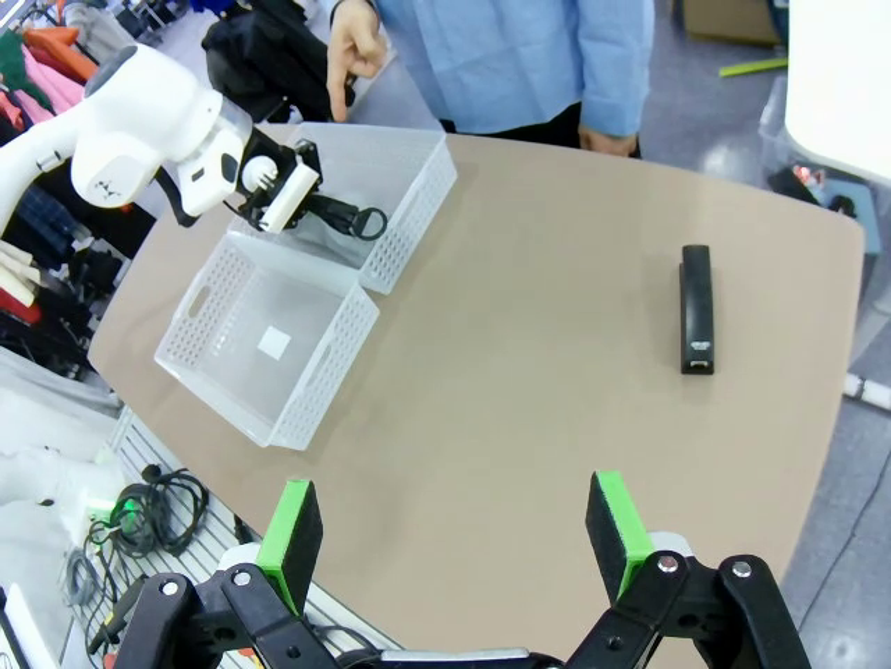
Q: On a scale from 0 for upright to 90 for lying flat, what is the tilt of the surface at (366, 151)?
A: About 12°
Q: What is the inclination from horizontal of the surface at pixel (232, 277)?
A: About 79°
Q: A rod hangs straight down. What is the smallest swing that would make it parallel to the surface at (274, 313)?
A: About 89°
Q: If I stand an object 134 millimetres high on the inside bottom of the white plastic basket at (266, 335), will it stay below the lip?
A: Nope
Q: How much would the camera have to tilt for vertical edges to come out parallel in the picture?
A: About 57°
